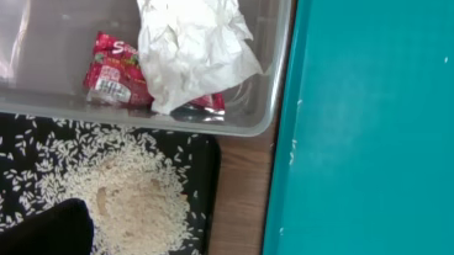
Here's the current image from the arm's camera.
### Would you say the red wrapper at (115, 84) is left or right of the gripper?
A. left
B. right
A. left

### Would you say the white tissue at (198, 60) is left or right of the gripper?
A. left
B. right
A. left

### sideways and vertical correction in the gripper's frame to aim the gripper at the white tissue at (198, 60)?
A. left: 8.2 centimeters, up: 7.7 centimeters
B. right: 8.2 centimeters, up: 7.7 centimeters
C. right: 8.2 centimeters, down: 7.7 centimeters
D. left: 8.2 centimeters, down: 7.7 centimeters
D. left: 8.2 centimeters, down: 7.7 centimeters

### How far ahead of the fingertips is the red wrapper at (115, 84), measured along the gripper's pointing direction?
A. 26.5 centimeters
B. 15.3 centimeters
A. 26.5 centimeters

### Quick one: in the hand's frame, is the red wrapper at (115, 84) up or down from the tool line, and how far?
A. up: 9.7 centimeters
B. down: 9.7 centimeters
B. down: 9.7 centimeters

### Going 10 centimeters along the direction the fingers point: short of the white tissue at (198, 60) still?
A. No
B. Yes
B. Yes

